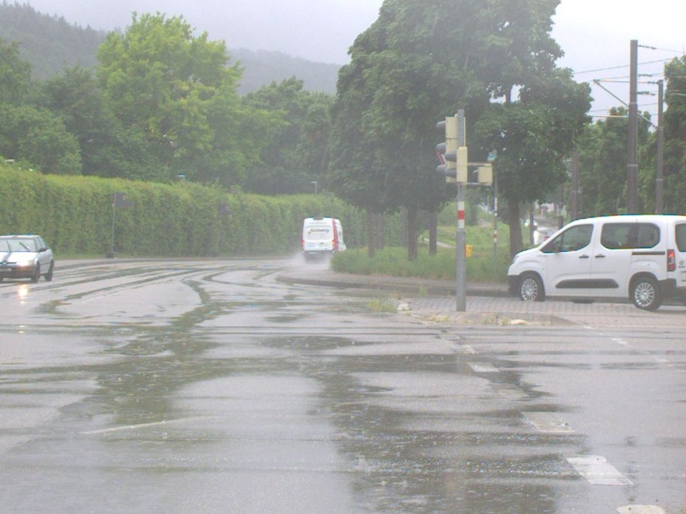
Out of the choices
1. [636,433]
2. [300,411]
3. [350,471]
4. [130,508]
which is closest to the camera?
[130,508]

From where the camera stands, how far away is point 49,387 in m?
18.8

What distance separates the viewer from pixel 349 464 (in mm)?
12774

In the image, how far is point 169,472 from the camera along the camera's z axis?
1221cm

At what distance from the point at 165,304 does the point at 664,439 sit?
23.9 metres

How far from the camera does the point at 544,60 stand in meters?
52.7

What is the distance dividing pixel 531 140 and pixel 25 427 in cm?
3840

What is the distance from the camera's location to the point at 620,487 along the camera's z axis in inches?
475

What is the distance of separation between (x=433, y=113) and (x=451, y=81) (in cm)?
109

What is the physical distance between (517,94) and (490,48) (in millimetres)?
3184

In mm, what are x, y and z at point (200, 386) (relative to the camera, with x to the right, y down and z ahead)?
(-1297, 1170, 19104)

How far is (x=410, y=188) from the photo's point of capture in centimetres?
6386

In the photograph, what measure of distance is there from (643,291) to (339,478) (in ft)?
91.9

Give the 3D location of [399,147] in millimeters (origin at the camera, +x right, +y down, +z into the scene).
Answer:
(1455, -2813, 54289)

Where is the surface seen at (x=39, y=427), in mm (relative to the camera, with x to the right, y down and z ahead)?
(-2209, 1234, 15268)

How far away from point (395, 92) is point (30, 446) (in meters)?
40.3

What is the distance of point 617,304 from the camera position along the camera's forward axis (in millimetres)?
37340

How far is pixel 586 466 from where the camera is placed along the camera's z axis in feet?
42.4

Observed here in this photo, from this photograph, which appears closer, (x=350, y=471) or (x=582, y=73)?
(x=350, y=471)

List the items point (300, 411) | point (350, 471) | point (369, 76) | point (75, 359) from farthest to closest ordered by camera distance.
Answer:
point (369, 76) → point (75, 359) → point (300, 411) → point (350, 471)

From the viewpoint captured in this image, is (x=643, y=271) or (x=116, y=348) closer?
(x=116, y=348)

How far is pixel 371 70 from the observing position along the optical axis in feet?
211

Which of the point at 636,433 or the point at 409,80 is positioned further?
the point at 409,80
